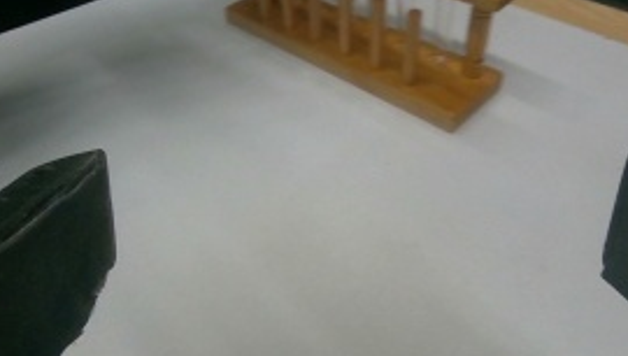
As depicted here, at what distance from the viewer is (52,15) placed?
1.611 feet

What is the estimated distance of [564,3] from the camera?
1.650ft

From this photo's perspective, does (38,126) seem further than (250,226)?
Yes

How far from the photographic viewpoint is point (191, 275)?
0.894 ft

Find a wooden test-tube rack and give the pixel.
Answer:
(368,19)

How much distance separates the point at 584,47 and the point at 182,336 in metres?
0.375

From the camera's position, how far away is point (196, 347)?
24.4cm

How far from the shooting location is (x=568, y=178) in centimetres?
31.1

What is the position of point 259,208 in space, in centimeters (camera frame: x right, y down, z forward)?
(-3.2, 1.8, 30.3)

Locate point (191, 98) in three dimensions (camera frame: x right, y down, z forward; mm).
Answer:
(-93, -60, 380)

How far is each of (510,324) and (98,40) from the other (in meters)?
0.399

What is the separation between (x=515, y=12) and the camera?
0.451m

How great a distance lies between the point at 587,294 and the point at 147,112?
0.992 ft

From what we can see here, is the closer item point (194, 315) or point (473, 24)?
point (194, 315)

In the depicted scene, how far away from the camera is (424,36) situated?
433 millimetres

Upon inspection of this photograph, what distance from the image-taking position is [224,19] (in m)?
0.463

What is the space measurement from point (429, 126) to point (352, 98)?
2.39 inches

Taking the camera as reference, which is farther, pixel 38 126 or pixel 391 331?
pixel 38 126
